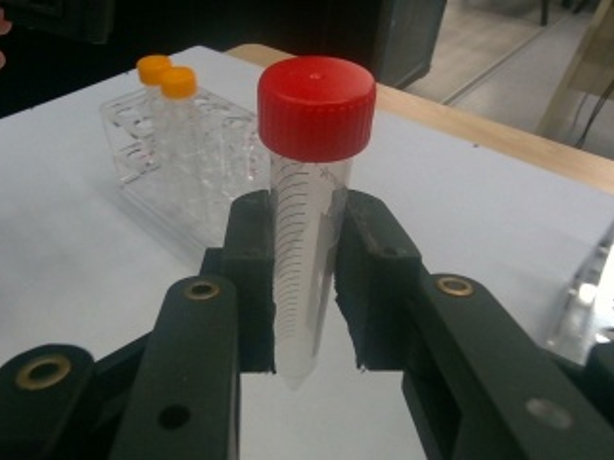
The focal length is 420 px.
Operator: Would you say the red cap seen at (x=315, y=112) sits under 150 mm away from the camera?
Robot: yes
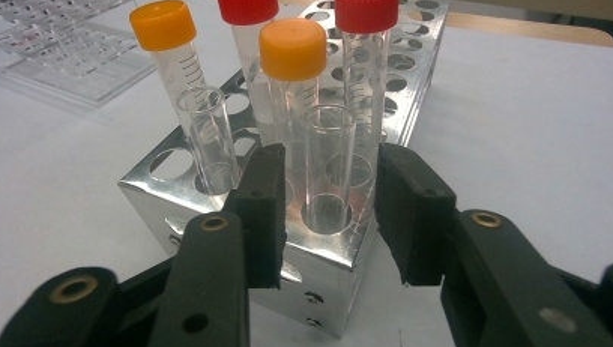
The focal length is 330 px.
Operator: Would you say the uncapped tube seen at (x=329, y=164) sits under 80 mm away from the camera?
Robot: no
